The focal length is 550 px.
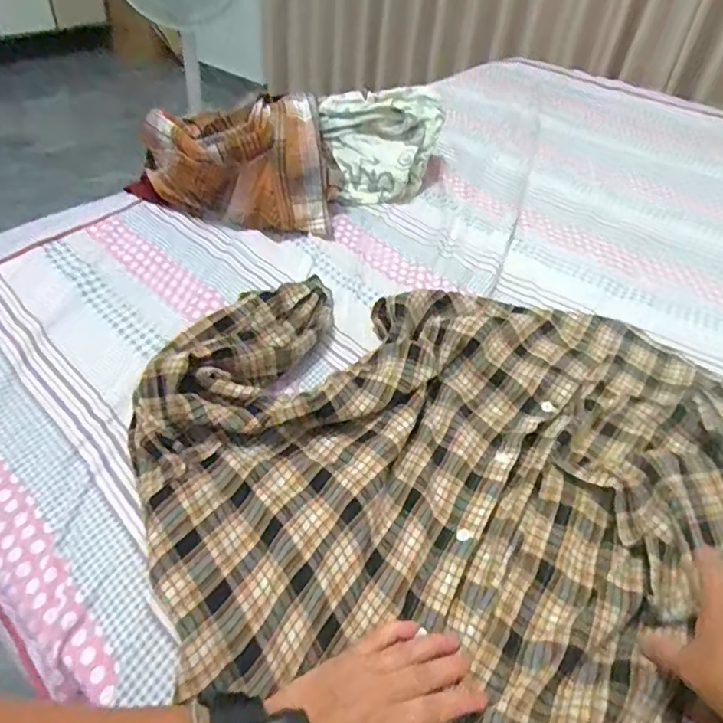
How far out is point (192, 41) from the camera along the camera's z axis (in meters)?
1.402

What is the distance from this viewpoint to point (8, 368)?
55.0 cm

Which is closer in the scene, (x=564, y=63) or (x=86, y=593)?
(x=86, y=593)

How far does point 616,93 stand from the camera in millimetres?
1321

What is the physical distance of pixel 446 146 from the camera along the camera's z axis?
1.053 metres

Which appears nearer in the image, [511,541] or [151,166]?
[511,541]

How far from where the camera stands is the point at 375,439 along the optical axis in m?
0.512

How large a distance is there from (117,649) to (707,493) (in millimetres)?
508

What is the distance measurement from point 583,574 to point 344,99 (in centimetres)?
80.9

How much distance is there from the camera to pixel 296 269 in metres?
0.735

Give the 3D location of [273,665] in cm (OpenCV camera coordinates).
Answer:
(-6.3, 21.8, 39.3)

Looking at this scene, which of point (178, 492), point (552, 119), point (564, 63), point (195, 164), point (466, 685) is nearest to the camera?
point (466, 685)

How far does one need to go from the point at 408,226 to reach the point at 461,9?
1.304 meters

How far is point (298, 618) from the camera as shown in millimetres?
409

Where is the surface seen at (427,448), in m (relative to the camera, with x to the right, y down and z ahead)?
(0.063, 0.083, 0.522)

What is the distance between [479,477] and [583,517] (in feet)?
0.315

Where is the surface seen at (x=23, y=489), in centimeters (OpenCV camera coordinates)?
(-28.6, 10.8, 46.3)

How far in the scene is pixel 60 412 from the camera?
521mm

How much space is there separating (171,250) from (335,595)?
51.8 centimetres

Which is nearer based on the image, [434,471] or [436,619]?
[436,619]

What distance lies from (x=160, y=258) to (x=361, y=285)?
0.269 meters

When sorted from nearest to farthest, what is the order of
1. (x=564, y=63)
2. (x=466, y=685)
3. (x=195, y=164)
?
(x=466, y=685), (x=195, y=164), (x=564, y=63)

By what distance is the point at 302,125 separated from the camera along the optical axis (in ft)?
2.488
